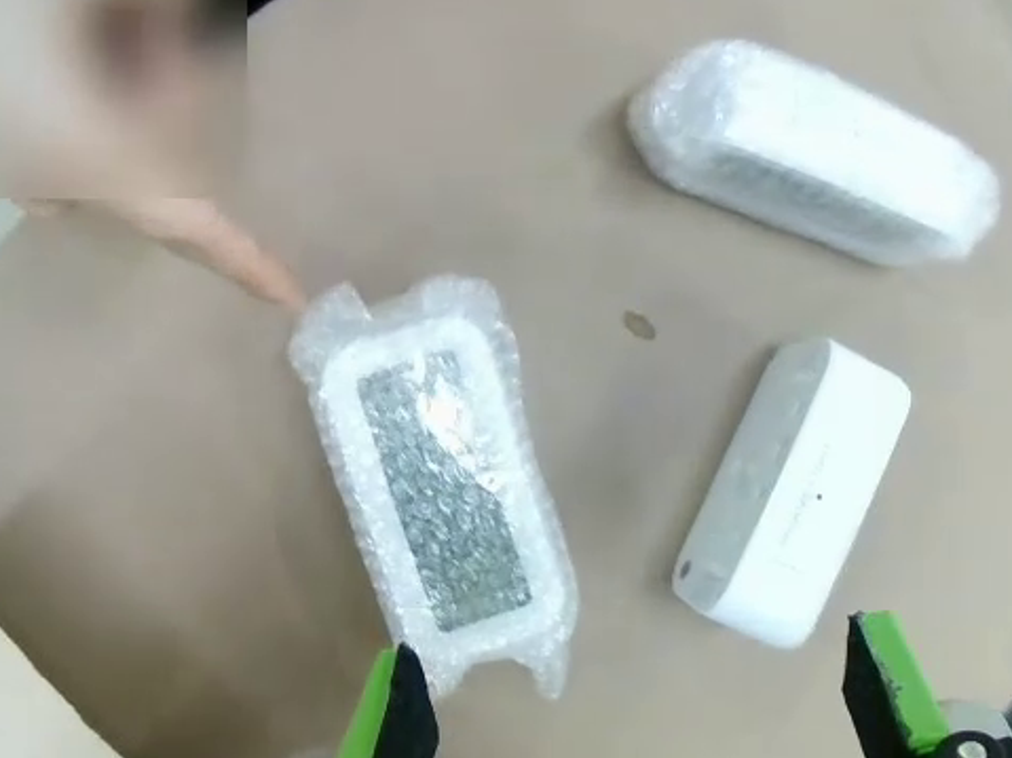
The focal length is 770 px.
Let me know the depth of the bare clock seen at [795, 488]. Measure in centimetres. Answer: Close to 31.5 centimetres.
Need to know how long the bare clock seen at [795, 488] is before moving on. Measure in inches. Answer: About 5.2 inches.
